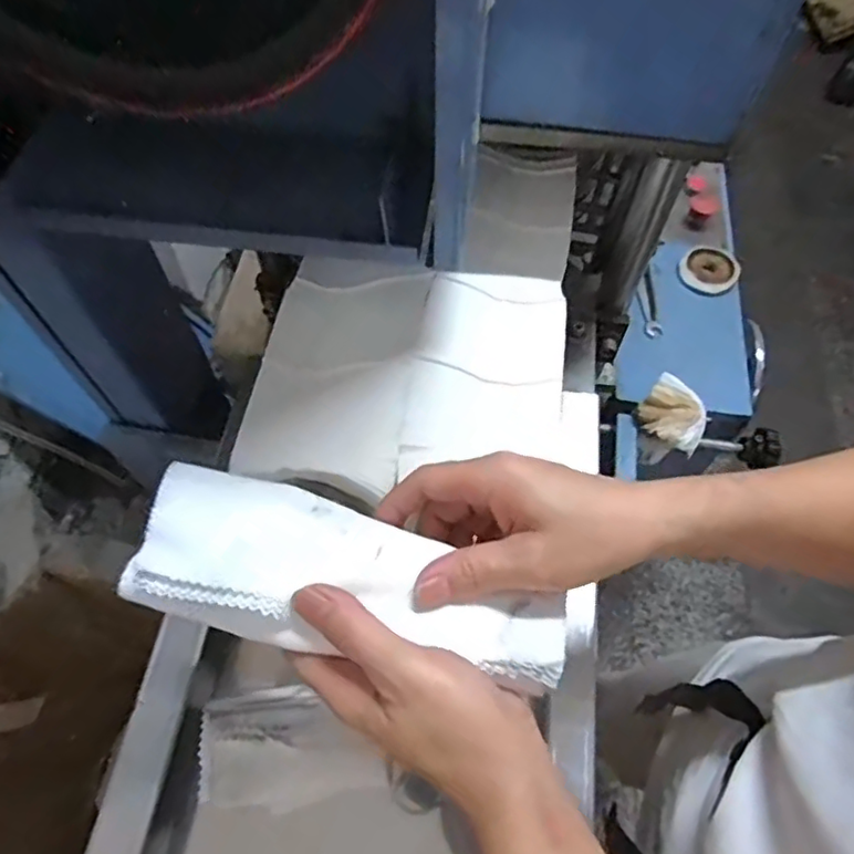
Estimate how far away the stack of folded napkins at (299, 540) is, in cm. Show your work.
Edges: (146, 523), (564, 658)
True size ≈ 21.6 cm
Size in pixels = √((564 - 146)² + (658 - 523)²) = 439 px
Focal length ≈ 650 px
Depth = focal length · true size / size in pixels = 650 · 21.6 / 439 = 32.0 cm
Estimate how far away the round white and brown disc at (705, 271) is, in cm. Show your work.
Edges: (677, 271), (740, 271)
True size ≈ 8.5 cm
Size in pixels = 740 - 677 = 63 px
Depth = focal length · true size / size in pixels = 650 · 8.5 / 63 = 87.7 cm
